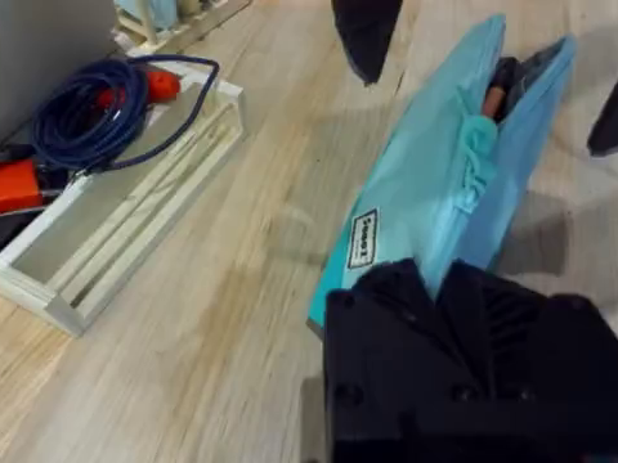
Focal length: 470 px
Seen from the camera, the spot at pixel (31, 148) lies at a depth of 29 centimeters.
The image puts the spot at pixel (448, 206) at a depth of 20 centimeters.
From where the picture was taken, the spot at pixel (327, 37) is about 42 centimeters away.
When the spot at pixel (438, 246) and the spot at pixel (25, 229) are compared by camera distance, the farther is the spot at pixel (25, 229).
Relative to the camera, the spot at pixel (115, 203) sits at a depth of 30 centimeters.
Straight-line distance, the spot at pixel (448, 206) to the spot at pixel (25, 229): 22 centimeters.
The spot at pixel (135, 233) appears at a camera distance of 29 centimeters.
